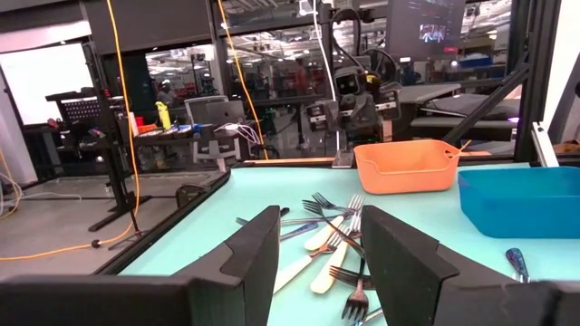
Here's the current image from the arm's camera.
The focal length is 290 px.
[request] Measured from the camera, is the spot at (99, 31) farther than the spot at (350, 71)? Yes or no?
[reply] Yes
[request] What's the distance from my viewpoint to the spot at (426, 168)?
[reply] 677 mm
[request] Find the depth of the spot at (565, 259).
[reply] 364 mm
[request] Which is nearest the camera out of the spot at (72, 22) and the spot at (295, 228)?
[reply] The spot at (295, 228)
